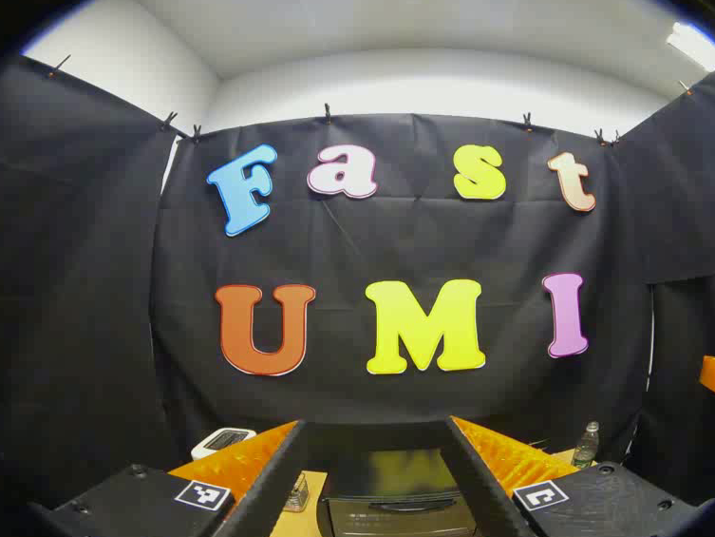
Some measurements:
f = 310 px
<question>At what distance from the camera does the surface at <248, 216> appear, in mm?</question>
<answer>Approx. 876 millimetres.</answer>
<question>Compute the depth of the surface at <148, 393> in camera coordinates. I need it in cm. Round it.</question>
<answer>Approx. 65 centimetres.</answer>
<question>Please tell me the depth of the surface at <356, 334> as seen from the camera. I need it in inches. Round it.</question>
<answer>Approx. 30 inches.</answer>
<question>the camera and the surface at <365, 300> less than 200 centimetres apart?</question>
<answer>Yes.</answer>
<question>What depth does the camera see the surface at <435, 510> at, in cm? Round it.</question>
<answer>Approx. 29 centimetres.</answer>
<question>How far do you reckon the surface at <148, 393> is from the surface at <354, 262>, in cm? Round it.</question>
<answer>Approx. 75 centimetres.</answer>
